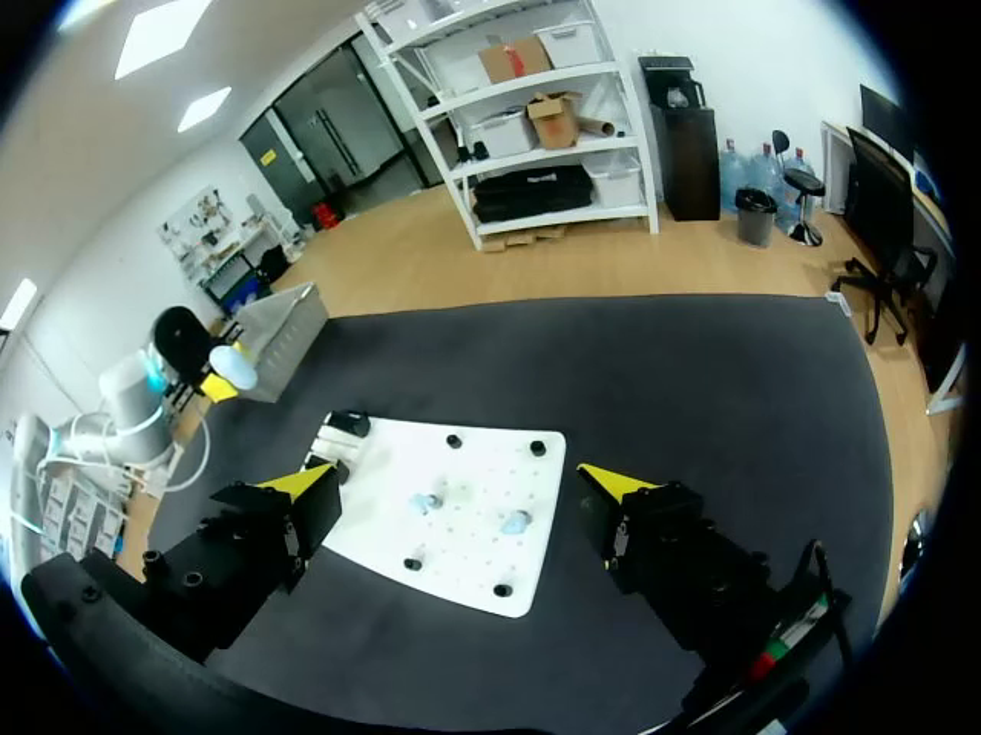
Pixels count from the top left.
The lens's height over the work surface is 26.1 centimeters.
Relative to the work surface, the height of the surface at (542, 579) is 0.0 centimeters.
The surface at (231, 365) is 16.9 centimeters above the work surface.
